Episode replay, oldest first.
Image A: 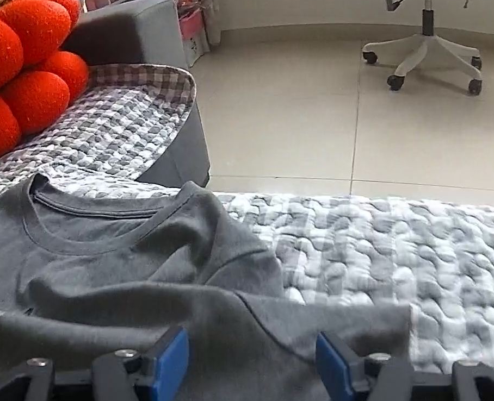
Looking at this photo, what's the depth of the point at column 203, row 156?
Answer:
About 1.040 m
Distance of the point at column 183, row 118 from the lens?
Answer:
About 0.720 m
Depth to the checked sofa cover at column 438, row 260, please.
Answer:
About 0.268 m
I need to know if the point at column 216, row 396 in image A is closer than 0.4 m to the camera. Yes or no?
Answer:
Yes
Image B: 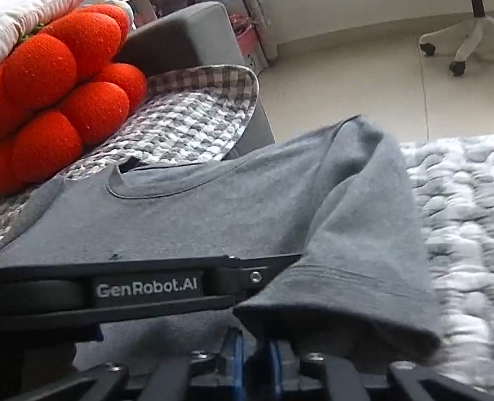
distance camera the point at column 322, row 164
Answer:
About 0.279 m
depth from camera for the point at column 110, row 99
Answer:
About 0.645 m
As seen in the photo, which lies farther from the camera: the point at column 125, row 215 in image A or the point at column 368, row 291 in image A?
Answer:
The point at column 125, row 215 in image A
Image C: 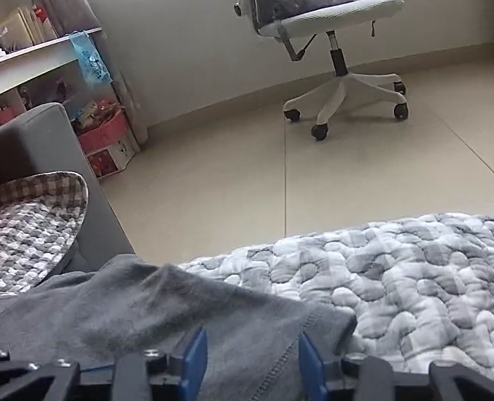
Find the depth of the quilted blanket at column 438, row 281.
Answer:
About 0.196 m
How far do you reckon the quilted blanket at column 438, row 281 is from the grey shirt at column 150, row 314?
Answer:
About 0.161 m
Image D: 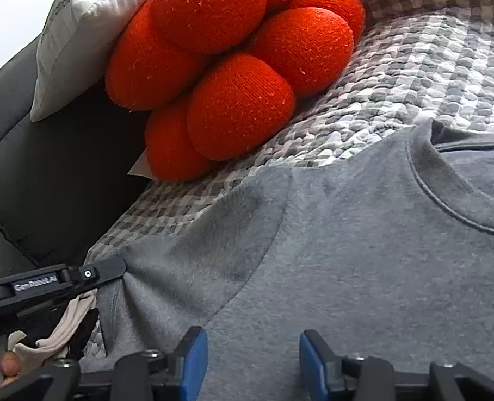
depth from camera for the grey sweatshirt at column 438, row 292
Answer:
About 0.144 m
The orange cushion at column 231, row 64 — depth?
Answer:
About 0.437 m
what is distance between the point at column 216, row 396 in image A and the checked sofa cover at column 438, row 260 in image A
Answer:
About 0.181 m
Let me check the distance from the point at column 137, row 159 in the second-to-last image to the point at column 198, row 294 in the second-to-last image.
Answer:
About 1.919 m
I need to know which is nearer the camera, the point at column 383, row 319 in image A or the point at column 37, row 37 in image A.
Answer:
The point at column 383, row 319 in image A
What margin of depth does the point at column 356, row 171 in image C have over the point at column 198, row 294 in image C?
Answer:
About 0.990 m
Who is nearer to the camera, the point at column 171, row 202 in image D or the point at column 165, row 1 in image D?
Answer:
The point at column 165, row 1 in image D
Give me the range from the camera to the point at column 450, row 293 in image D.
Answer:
About 0.140 m
